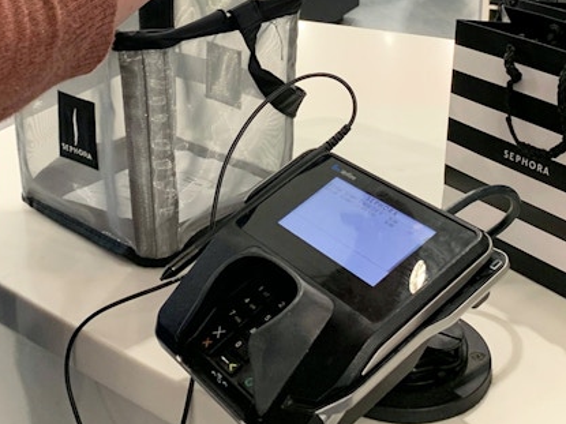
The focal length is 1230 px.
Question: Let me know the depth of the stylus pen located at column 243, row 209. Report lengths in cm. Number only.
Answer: 108.3

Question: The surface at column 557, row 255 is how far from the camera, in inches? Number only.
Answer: 45.9

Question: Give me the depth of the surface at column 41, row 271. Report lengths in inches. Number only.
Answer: 48.5

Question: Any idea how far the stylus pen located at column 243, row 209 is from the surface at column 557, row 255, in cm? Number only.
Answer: 31.1

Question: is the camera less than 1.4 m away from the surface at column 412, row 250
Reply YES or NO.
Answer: YES

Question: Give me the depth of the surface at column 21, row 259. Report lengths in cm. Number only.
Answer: 125.5

